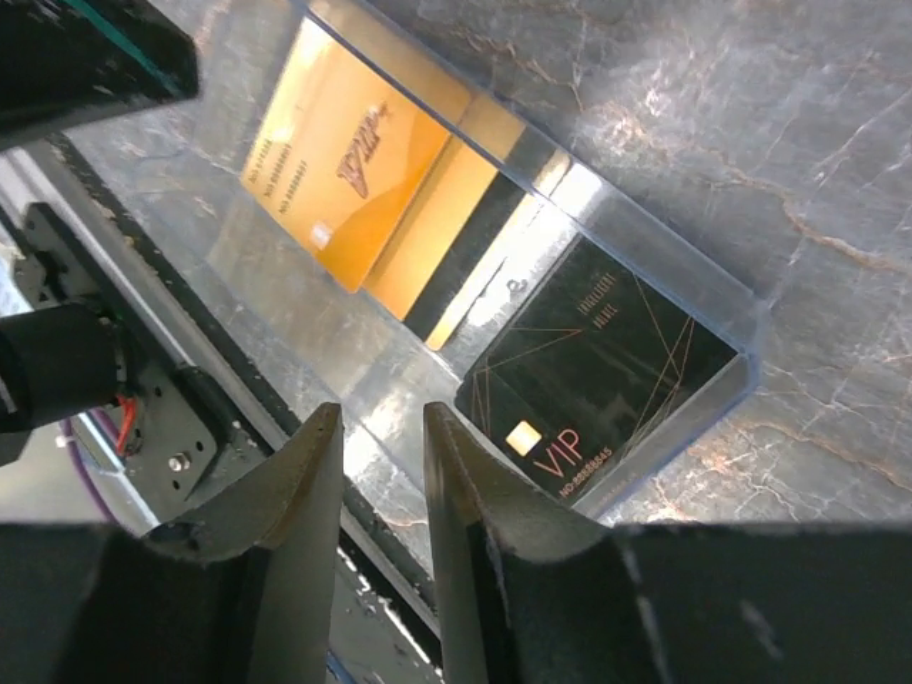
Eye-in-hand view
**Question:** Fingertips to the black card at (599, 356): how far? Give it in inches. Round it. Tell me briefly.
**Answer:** Distance from the claw tips to the black card at (599, 356) is estimated at 3 inches.

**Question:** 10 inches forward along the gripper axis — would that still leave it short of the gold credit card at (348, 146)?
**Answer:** no

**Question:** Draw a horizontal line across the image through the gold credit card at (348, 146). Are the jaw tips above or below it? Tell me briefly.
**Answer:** In the image, the jaw tips are below the gold credit card at (348, 146).

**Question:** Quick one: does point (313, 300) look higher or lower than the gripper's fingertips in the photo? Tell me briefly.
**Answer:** Point (313, 300) is higher in the photo.

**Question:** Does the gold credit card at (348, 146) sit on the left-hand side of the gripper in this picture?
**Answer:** yes

